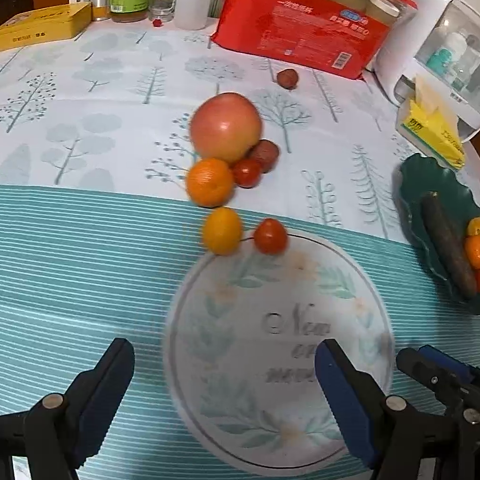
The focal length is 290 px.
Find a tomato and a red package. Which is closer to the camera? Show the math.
Tomato: pixel (271, 239), depth ≈ 22.2 cm
Red package: pixel (282, 29), depth ≈ 32.8 cm
Comparison: 22.2 < 32.8
Closer to the camera: tomato
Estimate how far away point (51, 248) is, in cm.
20.5
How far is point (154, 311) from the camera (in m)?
0.20
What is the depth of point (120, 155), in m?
0.25
